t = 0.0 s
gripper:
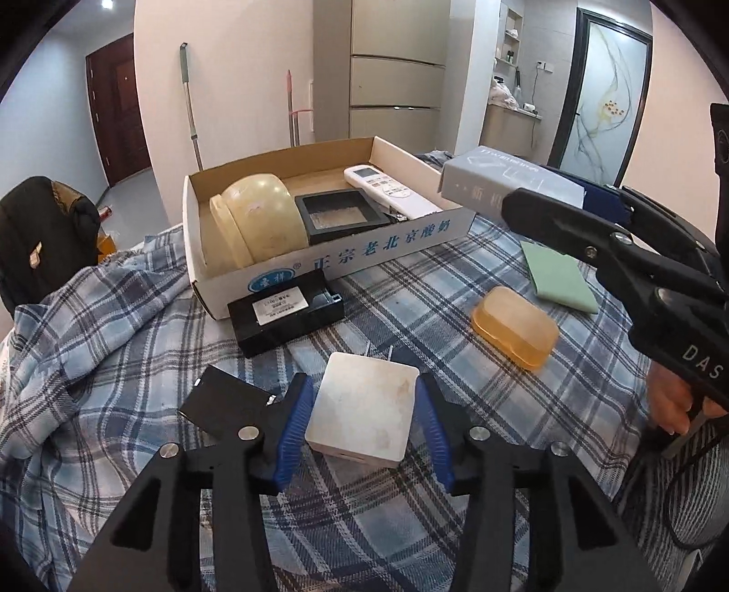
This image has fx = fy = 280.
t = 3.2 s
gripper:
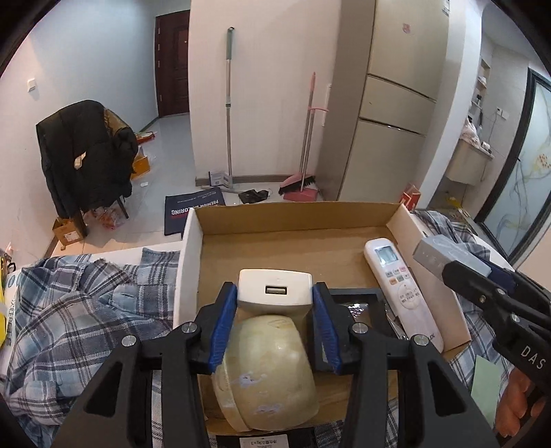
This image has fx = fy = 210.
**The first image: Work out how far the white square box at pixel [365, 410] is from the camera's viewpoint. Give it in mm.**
118 mm from the camera.

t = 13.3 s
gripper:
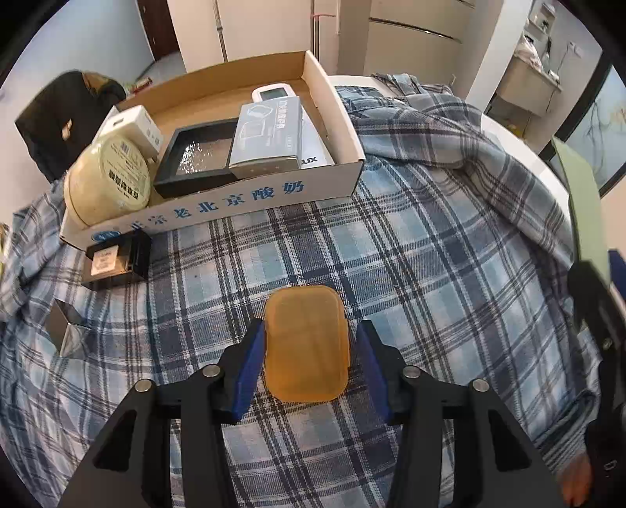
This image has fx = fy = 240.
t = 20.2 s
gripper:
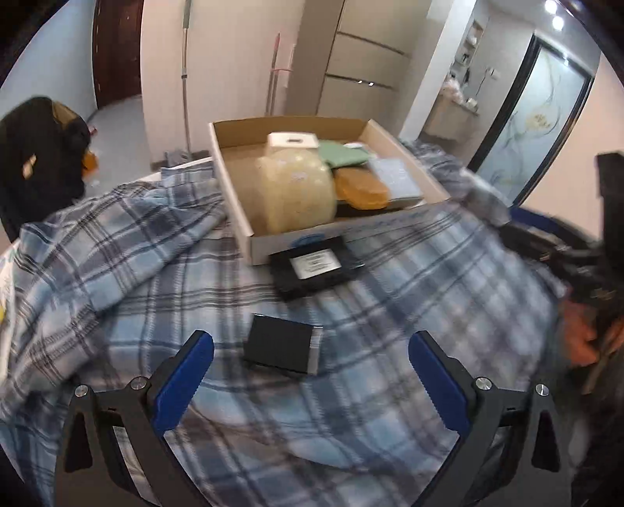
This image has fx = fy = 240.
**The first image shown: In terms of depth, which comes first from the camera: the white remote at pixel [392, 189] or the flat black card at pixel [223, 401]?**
The flat black card is closer to the camera.

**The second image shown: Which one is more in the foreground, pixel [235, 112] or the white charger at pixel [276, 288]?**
The white charger at pixel [276, 288] sits closer.

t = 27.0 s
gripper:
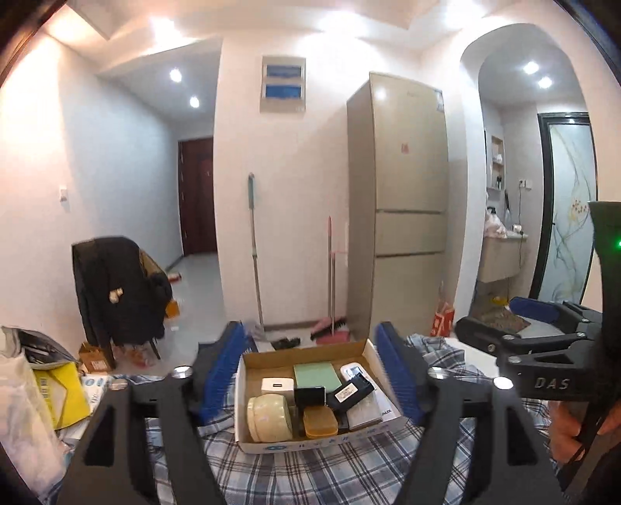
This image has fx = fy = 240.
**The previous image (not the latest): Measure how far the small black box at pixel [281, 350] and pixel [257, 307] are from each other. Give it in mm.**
It's about 50 mm.

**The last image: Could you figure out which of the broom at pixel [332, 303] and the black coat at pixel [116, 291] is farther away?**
the broom

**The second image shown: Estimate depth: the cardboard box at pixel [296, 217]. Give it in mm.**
That's 216 mm.

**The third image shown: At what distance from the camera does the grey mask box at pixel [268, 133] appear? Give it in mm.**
Approximately 142 mm.

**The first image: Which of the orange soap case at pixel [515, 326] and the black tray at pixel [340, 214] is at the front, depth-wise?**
the orange soap case

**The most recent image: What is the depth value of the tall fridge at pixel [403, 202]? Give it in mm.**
Depth: 1223 mm.

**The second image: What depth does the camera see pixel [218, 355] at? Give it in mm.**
Its depth is about 73 mm.

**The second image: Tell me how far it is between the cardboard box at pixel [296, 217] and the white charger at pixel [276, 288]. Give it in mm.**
Around 111 mm, point to point.

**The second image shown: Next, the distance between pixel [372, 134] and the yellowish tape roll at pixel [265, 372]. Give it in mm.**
I'd say 1191 mm.

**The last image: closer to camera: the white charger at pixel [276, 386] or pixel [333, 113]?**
The white charger at pixel [276, 386] is closer.

